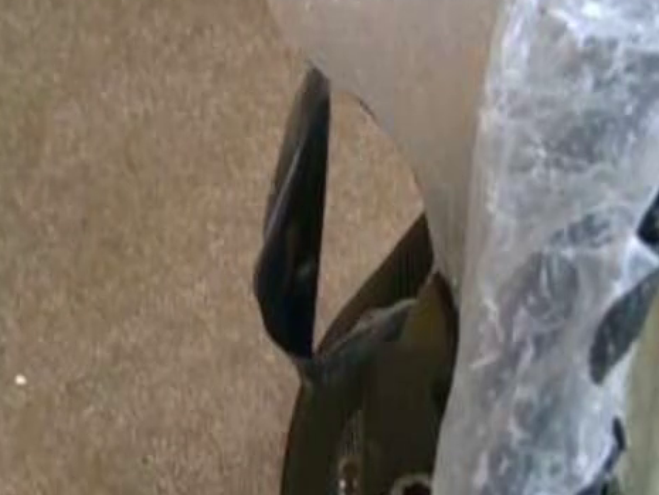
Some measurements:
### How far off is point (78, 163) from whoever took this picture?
44.3 centimetres or so.

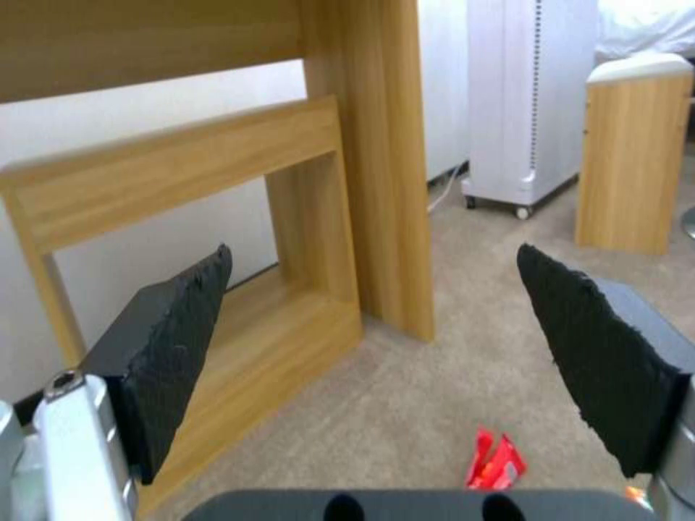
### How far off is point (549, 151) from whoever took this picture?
145.1 centimetres or so.

